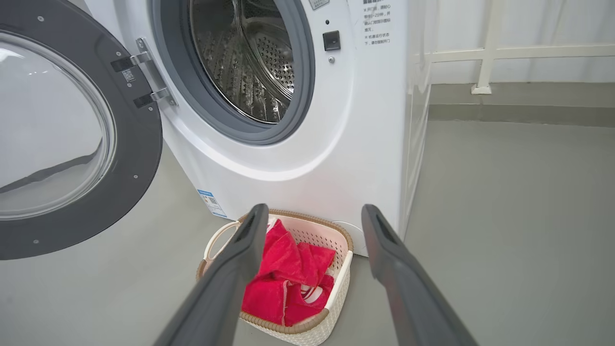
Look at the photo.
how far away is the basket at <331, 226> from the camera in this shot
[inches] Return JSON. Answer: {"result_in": 19.1}
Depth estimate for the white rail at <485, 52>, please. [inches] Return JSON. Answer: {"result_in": 33.7}
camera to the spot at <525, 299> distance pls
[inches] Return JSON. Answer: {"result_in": 16.2}
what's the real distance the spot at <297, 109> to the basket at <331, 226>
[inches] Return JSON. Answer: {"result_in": 9.6}
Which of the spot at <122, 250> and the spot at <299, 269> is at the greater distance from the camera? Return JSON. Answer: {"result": "spot at <122, 250>"}
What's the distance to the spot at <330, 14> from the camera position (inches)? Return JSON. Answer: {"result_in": 11.3}
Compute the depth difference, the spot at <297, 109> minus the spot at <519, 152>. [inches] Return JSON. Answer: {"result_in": -13.2}
